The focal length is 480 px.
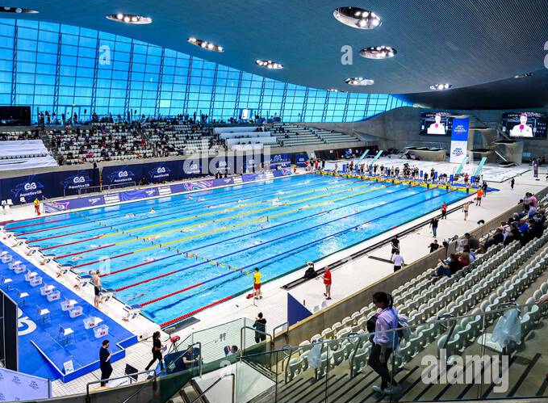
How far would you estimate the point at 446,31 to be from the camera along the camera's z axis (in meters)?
20.6

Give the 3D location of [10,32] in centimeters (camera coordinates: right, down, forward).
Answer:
(-2000, -1273, 3403)

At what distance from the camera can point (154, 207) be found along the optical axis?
93.0ft

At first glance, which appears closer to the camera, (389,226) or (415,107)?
(389,226)

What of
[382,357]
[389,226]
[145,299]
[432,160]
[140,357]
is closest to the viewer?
[382,357]

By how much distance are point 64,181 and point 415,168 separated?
103 ft

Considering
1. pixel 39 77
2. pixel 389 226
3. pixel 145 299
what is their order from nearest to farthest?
pixel 145 299, pixel 389 226, pixel 39 77

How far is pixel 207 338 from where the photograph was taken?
28.6 ft

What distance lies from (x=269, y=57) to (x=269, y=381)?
26587 mm

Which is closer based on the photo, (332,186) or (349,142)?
(332,186)

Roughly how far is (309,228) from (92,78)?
27341mm

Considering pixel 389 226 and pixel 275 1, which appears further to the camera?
pixel 389 226

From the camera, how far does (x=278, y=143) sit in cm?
5009

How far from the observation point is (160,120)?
149 ft

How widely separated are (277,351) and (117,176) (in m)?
28.1

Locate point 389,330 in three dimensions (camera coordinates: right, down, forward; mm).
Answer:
(1270, 1461, 5573)

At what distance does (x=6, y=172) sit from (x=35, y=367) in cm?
1924

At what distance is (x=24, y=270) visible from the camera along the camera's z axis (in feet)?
54.8

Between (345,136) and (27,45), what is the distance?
1558 inches

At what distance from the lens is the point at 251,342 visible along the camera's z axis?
9071mm

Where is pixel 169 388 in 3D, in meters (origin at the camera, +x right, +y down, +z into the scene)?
(-1.83, 3.21, 8.04)

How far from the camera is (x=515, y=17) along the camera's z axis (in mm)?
18447

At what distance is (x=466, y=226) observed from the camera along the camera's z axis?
2560 cm
